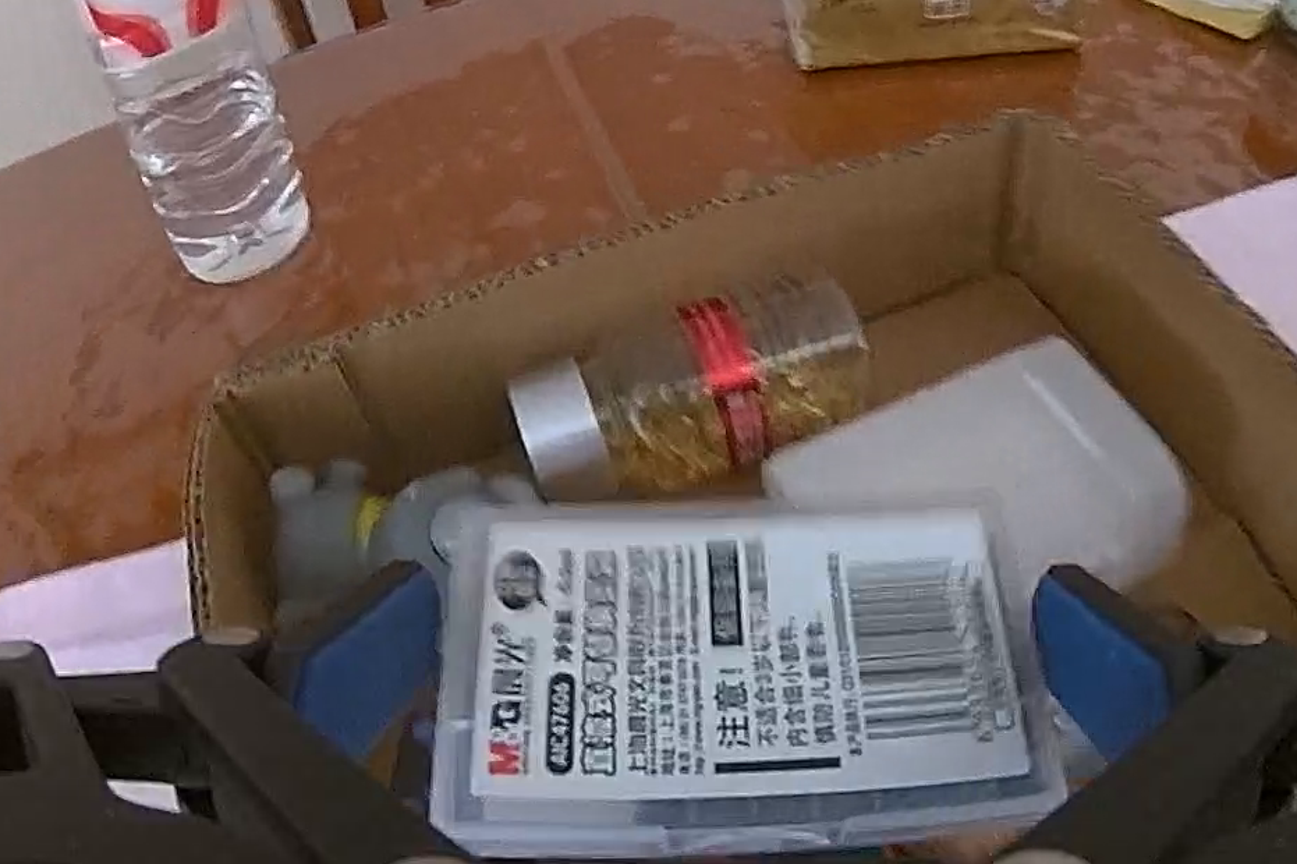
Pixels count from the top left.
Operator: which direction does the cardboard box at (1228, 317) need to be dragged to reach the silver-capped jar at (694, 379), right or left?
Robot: left
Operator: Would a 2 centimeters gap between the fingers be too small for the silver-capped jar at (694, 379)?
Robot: yes
